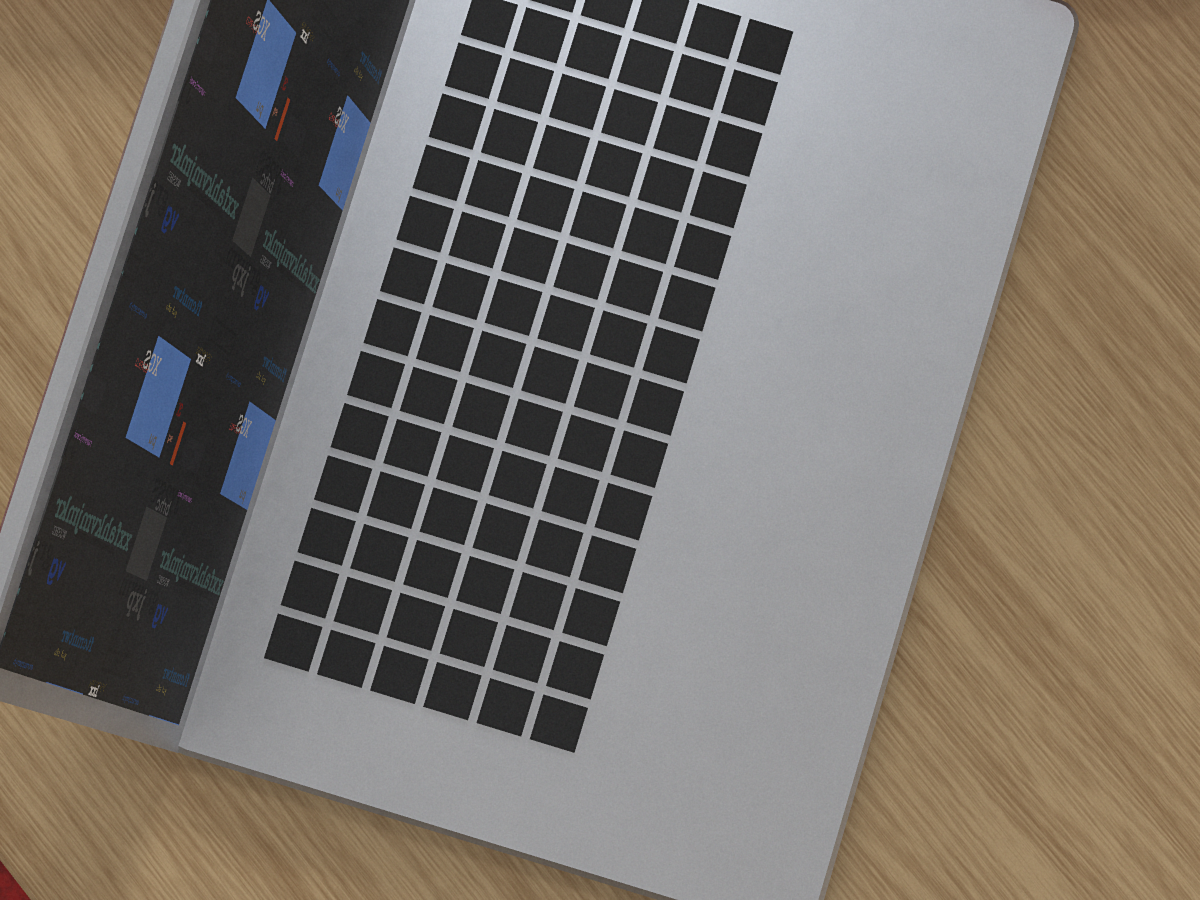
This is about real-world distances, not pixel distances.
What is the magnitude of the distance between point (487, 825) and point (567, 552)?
9.7 centimetres

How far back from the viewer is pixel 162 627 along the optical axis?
1.087 meters

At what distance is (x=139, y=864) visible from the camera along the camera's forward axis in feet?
3.766

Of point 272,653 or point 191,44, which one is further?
point 272,653

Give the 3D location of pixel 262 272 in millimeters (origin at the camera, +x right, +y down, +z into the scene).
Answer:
(-110, -58, 1087)

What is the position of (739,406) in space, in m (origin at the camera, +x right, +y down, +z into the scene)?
(0.048, -0.015, 1.157)

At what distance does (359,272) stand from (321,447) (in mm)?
62

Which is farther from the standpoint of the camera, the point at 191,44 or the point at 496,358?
the point at 496,358

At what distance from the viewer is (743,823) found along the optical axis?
1.139 m

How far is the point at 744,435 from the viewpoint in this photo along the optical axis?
1.156m

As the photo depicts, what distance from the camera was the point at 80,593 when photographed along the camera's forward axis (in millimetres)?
1001

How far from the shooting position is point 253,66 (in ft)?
3.356

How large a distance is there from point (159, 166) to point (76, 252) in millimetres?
215

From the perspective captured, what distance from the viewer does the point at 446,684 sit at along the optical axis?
3.751 ft

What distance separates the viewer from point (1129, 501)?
1.166 meters

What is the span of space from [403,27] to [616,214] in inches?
3.90

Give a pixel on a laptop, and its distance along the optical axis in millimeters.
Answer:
(529, 409), 1155 millimeters

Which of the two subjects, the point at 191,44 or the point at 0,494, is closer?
the point at 191,44
